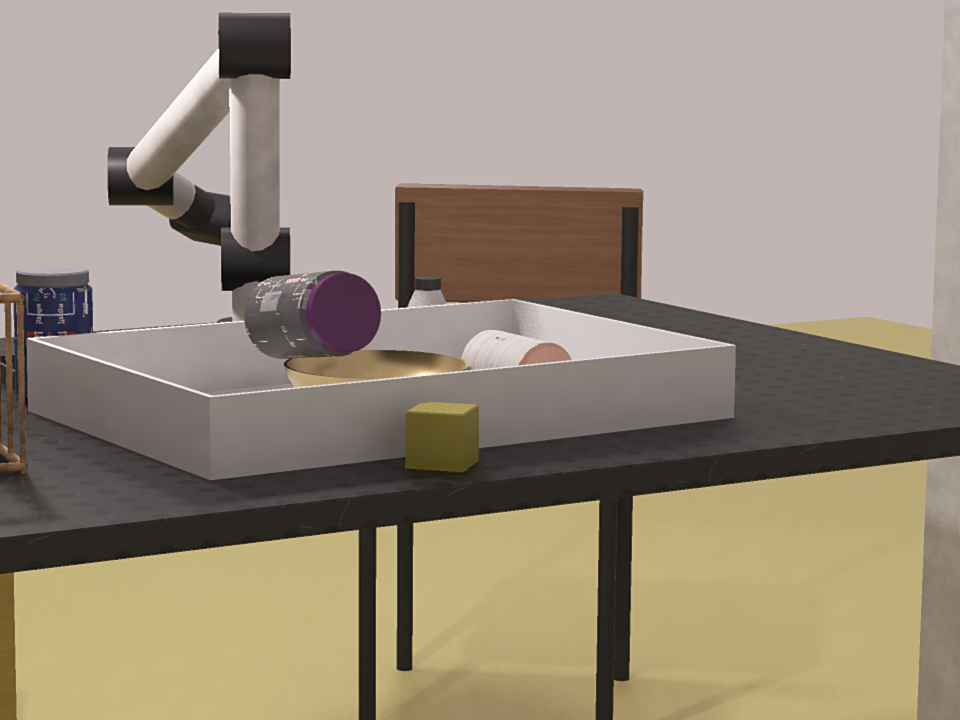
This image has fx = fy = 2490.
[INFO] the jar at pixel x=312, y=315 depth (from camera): 2.4m.
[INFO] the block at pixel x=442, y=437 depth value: 2.3m.
